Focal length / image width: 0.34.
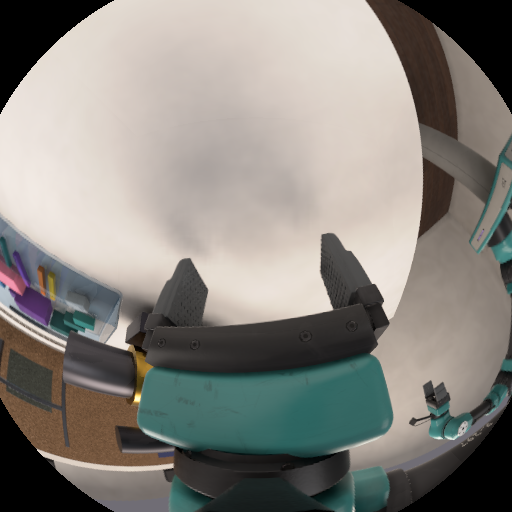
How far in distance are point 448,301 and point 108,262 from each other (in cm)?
258.6

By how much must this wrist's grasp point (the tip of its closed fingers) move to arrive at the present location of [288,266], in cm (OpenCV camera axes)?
(3.6, 0.5, 7.1)

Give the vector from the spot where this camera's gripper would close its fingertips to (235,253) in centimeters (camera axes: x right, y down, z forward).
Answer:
(-2.1, -1.0, 3.9)

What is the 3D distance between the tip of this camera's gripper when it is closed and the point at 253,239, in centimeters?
3.8

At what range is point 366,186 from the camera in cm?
13.5

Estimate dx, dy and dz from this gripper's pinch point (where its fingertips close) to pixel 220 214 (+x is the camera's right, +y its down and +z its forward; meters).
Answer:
(-0.029, -0.040, 0.004)

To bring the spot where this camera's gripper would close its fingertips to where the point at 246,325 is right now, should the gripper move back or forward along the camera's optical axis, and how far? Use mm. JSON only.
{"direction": "back", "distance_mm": 66}

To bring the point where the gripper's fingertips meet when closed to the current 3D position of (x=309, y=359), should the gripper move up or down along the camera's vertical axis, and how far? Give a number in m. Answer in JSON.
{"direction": "down", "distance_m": 0.027}

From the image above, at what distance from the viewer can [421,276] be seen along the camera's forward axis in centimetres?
145.6

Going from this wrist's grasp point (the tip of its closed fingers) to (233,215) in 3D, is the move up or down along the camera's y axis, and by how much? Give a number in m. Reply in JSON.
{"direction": "up", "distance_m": 0.040}

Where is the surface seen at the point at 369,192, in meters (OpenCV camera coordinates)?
(0.112, -0.062, 0.141)

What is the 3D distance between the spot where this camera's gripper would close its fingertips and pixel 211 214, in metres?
0.054

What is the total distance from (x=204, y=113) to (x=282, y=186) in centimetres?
7.7

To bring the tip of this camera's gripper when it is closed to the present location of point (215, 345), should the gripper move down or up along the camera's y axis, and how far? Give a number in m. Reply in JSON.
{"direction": "down", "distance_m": 0.027}

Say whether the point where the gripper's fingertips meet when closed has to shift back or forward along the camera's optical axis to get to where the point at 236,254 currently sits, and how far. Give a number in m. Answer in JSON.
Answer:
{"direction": "forward", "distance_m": 0.040}

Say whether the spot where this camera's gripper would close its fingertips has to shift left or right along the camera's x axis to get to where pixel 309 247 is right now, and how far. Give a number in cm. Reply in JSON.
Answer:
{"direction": "right", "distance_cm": 5.6}

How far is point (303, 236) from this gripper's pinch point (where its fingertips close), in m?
0.066

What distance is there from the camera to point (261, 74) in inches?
2.50

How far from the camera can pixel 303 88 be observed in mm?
72

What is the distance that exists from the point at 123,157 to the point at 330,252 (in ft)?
0.489
